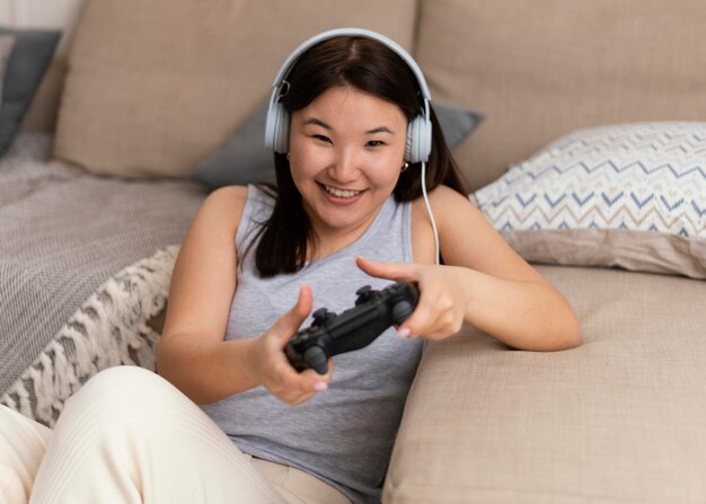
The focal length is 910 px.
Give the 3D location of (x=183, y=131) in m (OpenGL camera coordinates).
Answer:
(-0.39, 0.27, -2.08)

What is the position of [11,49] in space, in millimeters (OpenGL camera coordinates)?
(-803, 478, -2152)

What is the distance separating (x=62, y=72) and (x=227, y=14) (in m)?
0.61

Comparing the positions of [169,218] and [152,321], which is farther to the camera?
[169,218]

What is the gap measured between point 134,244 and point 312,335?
0.86 m

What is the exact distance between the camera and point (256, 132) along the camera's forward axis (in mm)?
1942

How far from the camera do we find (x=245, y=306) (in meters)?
1.21

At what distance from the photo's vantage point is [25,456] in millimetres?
1035

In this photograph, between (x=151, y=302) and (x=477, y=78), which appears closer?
(x=151, y=302)

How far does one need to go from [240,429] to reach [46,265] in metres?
0.53

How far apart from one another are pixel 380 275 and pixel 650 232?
2.04ft

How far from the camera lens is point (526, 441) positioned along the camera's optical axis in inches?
34.6

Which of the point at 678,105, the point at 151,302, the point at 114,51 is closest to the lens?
the point at 151,302

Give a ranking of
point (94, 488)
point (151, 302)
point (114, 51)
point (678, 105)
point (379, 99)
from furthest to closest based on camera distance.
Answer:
point (114, 51) > point (678, 105) > point (151, 302) > point (379, 99) > point (94, 488)

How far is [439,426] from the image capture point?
928mm

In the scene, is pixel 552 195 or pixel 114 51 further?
pixel 114 51

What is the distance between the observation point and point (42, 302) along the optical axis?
4.74ft

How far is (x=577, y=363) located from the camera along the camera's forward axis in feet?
3.42

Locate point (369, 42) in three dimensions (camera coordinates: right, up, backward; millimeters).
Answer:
(21, 268, -1167)

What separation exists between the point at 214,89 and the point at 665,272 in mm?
1101

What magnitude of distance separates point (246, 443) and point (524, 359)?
365mm

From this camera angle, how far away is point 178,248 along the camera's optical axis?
1.58 meters

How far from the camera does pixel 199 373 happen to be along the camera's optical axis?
3.53ft
